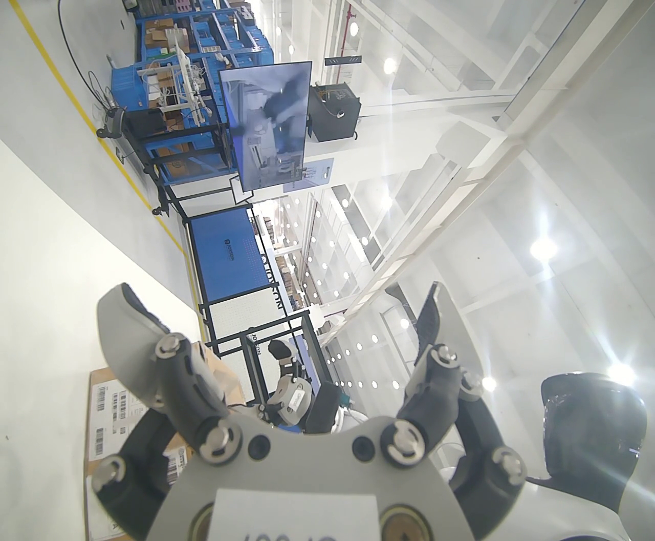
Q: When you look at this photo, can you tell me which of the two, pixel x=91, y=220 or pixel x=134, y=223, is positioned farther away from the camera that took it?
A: pixel x=134, y=223
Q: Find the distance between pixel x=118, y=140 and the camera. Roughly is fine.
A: 2.2 metres
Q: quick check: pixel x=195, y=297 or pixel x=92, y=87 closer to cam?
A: pixel x=92, y=87
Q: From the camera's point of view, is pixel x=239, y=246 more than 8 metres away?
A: no
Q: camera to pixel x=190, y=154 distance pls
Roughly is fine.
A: 2.7 metres
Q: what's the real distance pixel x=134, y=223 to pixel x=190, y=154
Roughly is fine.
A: 1.1 metres
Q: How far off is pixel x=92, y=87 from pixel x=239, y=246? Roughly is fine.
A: 2.4 metres
